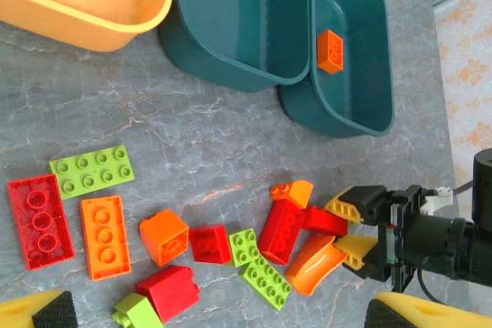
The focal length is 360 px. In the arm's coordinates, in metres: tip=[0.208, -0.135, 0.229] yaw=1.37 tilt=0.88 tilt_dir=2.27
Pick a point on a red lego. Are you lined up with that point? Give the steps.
Red lego: pixel (34, 196)
Going straight down, the gripper lands at: (51, 270)
Error right in the picture ≈ -0.018 m
Error up in the picture ≈ 0.053 m
Picture right, in the arm's axes = (cos(yaw), sin(yaw)) = (cos(1.37), sin(1.37)) = (0.199, 0.980)
Picture up, in the arm's axes = (-sin(yaw), cos(yaw)) = (-0.980, 0.199)
Move = error right × picture right + error up × picture up = -0.018 × (0.199, 0.980) + 0.053 × (-0.980, 0.199) = (-0.056, -0.007) m
Target = tip + move = (0.208, -0.135) + (-0.056, -0.007) = (0.152, -0.142) m
Distance to move = √((-0.056)² + (-0.007)²) = 0.056 m
Lined up (within 0.02 m)? 0.056 ≥ 0.02, so no
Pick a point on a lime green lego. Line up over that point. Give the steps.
Lime green lego: pixel (85, 173)
Going straight down, the gripper lands at: (51, 270)
Error right in the picture ≈ 0.018 m
Error up in the picture ≈ 0.076 m
Picture right, in the arm's axes = (cos(yaw), sin(yaw)) = (cos(1.37), sin(1.37)) = (0.199, 0.980)
Picture up, in the arm's axes = (-sin(yaw), cos(yaw)) = (-0.980, 0.199)
Move = error right × picture right + error up × picture up = 0.018 × (0.199, 0.980) + 0.076 × (-0.980, 0.199) = (-0.071, 0.033) m
Target = tip + move = (0.208, -0.135) + (-0.071, 0.033) = (0.137, -0.102) m
Distance to move = √((-0.071)² + 0.033²) = 0.078 m
Lined up before moving (within 0.02 m)? 0.078 ≥ 0.02, so no
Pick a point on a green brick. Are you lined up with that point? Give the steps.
Green brick: pixel (259, 273)
Going straight down, the gripper lands at: (51, 270)
Error right in the picture ≈ 0.199 m
Error up in the picture ≈ -0.010 m
Picture right, in the arm's axes = (cos(yaw), sin(yaw)) = (cos(1.37), sin(1.37)) = (0.199, 0.980)
Picture up, in the arm's axes = (-sin(yaw), cos(yaw)) = (-0.980, 0.199)
Move = error right × picture right + error up × picture up = 0.199 × (0.199, 0.980) + (-0.010) × (-0.980, 0.199) = (0.049, 0.193) m
Target = tip + move = (0.208, -0.135) + (0.049, 0.193) = (0.257, 0.058) m
Distance to move = √(0.049² + 0.193²) = 0.199 m
Lined up (within 0.02 m)? 0.199 ≥ 0.02, so no
